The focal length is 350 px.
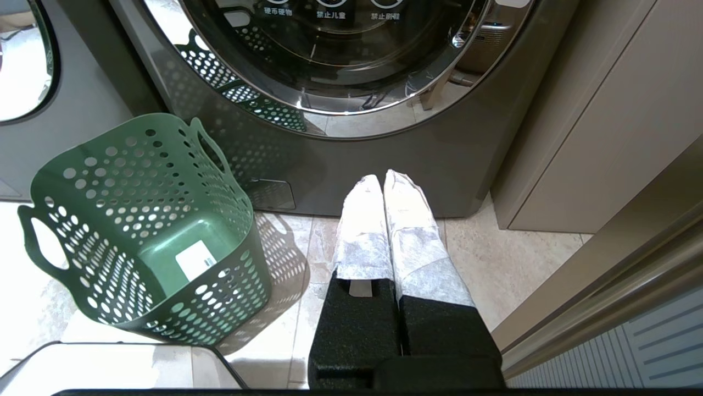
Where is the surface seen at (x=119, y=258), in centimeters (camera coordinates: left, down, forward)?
(49.2, 12.8, 74.0)

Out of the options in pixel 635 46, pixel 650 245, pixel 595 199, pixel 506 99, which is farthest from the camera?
pixel 595 199

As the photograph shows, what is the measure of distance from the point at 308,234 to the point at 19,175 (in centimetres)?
69.0

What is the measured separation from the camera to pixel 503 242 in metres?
0.856

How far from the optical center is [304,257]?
0.849 m

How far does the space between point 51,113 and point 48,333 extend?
455 millimetres

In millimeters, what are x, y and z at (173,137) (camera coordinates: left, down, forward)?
(368, -120, 721)

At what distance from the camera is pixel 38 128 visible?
714mm

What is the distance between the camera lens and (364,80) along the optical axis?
57.3 centimetres

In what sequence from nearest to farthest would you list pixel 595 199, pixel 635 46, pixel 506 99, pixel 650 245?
pixel 650 245 < pixel 635 46 < pixel 506 99 < pixel 595 199

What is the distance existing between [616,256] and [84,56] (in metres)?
0.797

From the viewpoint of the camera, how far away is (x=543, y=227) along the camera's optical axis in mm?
849

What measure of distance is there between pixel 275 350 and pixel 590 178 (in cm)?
71.3

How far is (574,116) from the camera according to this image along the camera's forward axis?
1.937 ft

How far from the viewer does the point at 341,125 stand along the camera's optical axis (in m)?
0.627

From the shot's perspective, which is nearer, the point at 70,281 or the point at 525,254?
the point at 70,281

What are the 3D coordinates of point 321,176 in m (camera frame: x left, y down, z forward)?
(0.073, -0.044, 0.770)

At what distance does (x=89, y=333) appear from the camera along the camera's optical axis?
73.9 centimetres

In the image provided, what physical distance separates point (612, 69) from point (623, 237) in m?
0.333

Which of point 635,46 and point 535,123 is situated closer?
point 635,46

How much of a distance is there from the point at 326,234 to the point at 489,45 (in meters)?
0.551

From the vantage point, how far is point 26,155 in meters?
0.776
